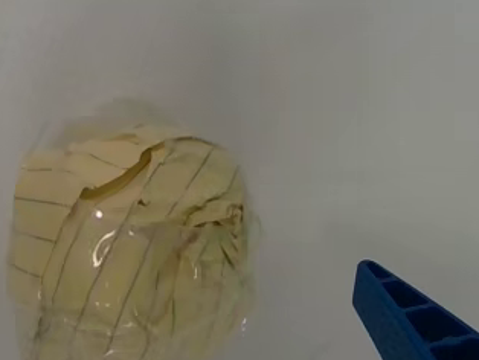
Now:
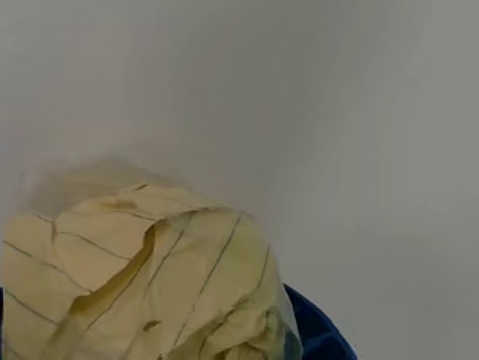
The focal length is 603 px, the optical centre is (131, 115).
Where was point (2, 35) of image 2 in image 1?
[17, 16]
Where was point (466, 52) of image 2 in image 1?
[387, 26]
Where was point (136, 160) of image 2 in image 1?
[125, 116]
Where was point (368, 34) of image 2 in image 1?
[307, 12]
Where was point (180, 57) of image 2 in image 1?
[158, 31]
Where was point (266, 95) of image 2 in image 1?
[228, 61]
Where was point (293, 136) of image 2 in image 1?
[251, 95]
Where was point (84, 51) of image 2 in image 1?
[82, 27]
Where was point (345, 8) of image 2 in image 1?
out of view
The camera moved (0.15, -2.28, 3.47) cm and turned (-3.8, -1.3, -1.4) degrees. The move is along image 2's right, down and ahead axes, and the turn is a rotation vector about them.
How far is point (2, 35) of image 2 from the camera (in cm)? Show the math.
Match in image 1: (17, 16)
Lens distortion: small
Corrected for the turn = (17, 16) rotated by (3.8, 1.3, 1.4) degrees = (33, -28)
Parallax in y = -28 − 35 = -63 px
Pixels from centre = -28 − 115 = -143 px
Depth = (focal length × move down − pixels from centre × move ahead) ÷ parallax = (603 × (-2.28) − (-143) × 3.47) ÷ (-63) = (-1374.84 − (-496.21)) ÷ (-63) = -878.63 ÷ (-63) = 13.9 cm
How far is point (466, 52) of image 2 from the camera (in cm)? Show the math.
Match in image 1: (387, 26)
Lens distortion: small
Corrected for the turn = (387, 26) rotated by (3.8, 1.3, 1.4) degrees = (409, -10)
Parallax in y = -10 − 52 = -62 px
Pixels from centre = -10 − 115 = -125 px
Depth = (focal length × move down − pixels from centre × move ahead) ÷ parallax = (603 × (-2.28) − (-125) × 3.47) ÷ (-62) = (-1374.84 − (-433.75)) ÷ (-62) = -941.09 ÷ (-62) = 15.2 cm
